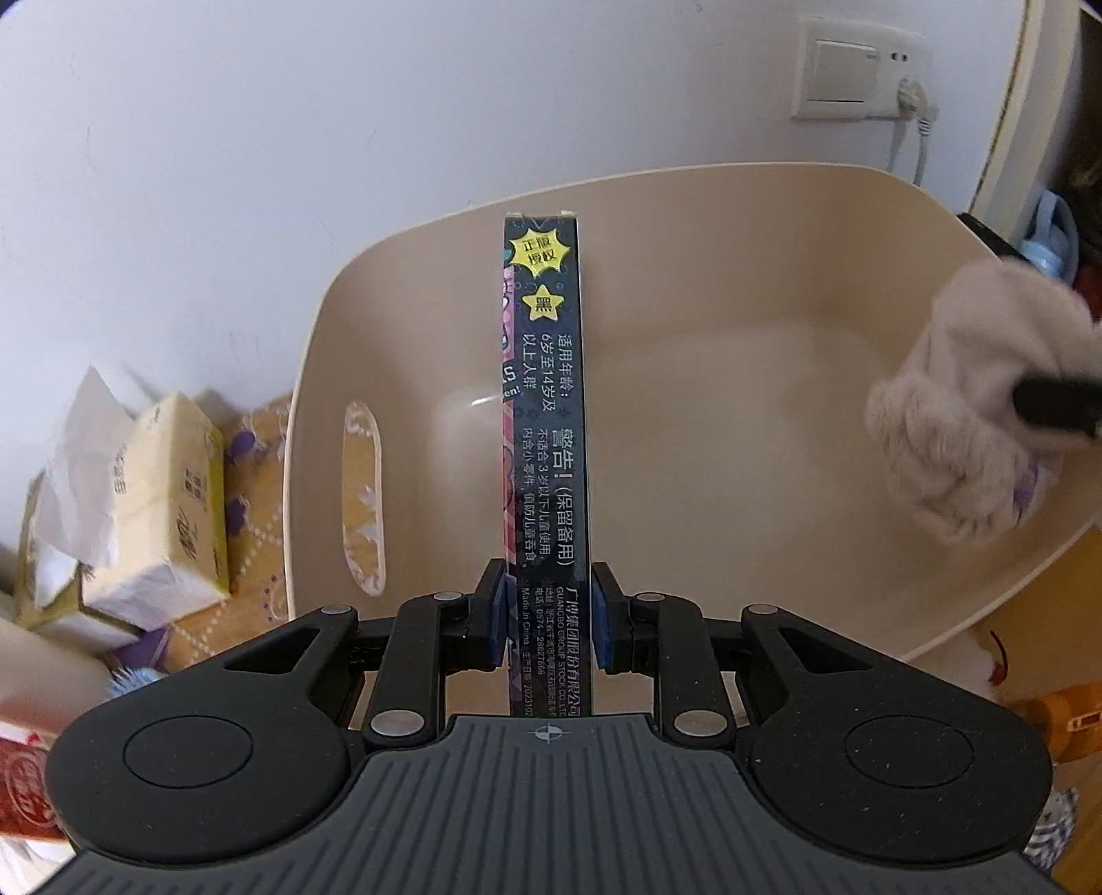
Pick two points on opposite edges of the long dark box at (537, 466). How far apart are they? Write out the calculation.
True span ~ 2.1 cm
Edges: (504, 467), (585, 465)
Span in pixels = sqrt((585 - 504)**2 + (467 - 465)**2) = 81 px
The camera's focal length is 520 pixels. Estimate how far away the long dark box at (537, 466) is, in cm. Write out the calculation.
Depth = focal length * true span / span in pixels = 520 * 2.1 / 81 = 13.5 cm
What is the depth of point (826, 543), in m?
0.222
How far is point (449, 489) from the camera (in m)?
0.262
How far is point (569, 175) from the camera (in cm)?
28.2
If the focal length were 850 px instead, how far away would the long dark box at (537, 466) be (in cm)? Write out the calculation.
Depth = focal length * true span / span in pixels = 850 * 2.1 / 81 = 22.0 cm
